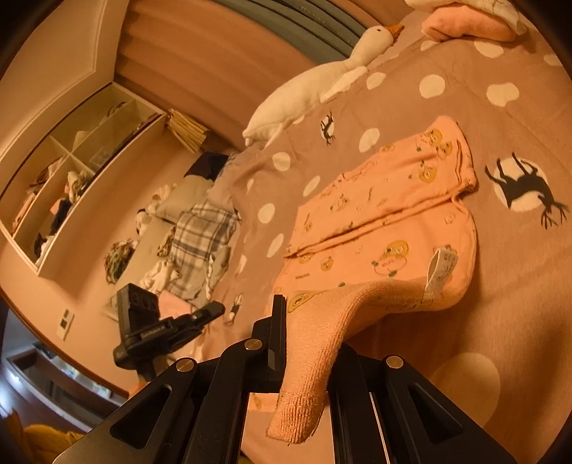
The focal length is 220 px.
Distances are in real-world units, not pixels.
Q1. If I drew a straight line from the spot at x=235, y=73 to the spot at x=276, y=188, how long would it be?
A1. 109.8 cm

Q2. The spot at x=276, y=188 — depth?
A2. 69.2 cm

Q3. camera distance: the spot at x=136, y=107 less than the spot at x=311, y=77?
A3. no

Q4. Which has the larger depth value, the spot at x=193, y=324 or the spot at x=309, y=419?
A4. the spot at x=193, y=324

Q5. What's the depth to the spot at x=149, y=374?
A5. 21.4 cm

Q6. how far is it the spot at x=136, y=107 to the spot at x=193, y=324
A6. 211.1 cm

